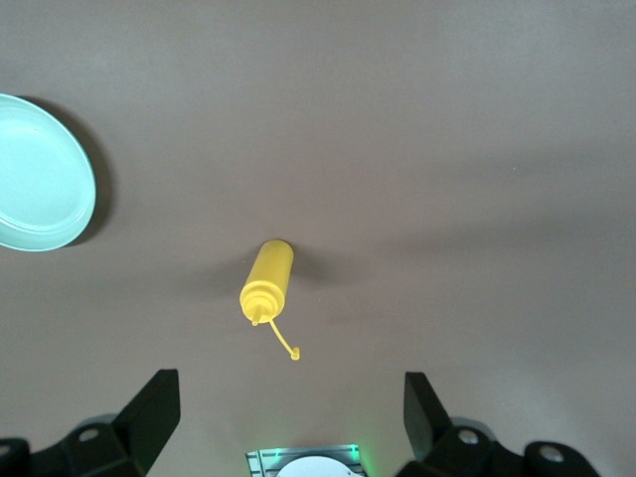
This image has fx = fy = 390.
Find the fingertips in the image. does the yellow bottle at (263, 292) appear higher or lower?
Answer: Higher.
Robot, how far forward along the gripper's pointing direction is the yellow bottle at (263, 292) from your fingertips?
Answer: 232 millimeters.
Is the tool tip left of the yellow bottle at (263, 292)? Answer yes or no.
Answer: No.
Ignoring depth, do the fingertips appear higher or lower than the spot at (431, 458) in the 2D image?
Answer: Higher.
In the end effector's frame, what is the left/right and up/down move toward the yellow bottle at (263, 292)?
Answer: Left by 45 millimeters and down by 21 millimeters.
